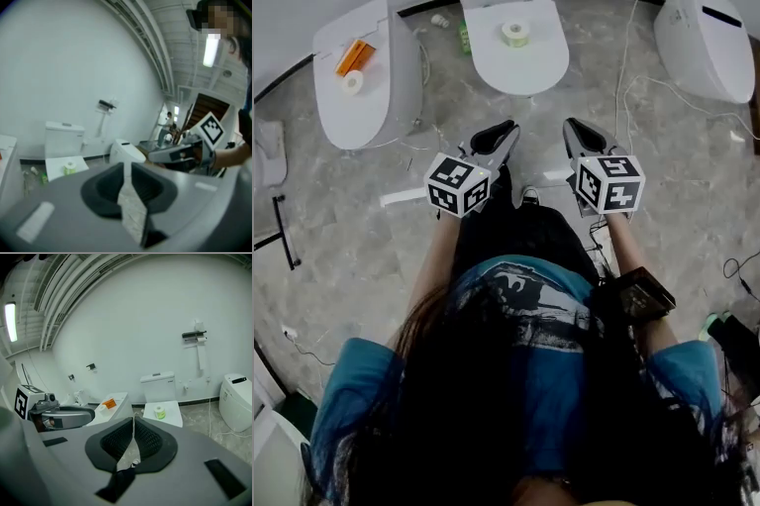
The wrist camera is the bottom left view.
<question>How far is the black wall holder at (x=194, y=335) to the roll at (x=159, y=412)? [m]</question>
<answer>0.949 meters</answer>
<question>What's the depth of the spot at pixel (x=117, y=315) in this frame? [m]</question>
<answer>0.918 meters</answer>
<question>Measure the spot at pixel (x=134, y=388) to the spot at pixel (x=165, y=408), straight line. [m]</question>
<answer>0.720 meters</answer>
